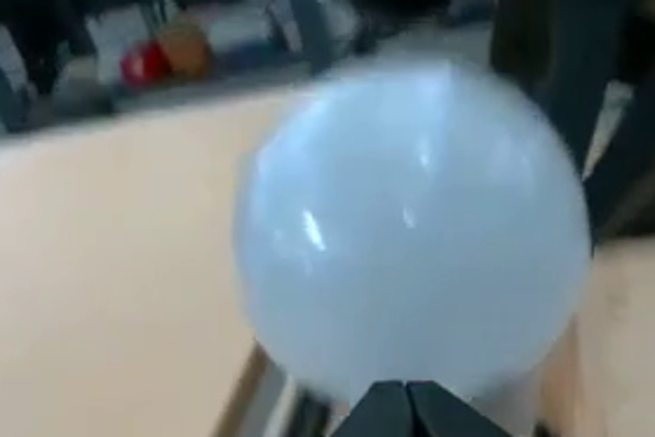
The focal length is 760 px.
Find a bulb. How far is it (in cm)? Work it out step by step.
Position in the image: (412, 238)
Edge pixels: (235, 231), (588, 231)
Size in the image = 588 - 235 = 353 px
Actual size ~ 6.5 cm
Depth = focal length * actual size / size in the image = 760 * 6.5 / 353 = 14.0 cm
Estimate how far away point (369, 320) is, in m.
0.132
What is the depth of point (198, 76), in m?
2.515
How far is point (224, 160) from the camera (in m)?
0.901
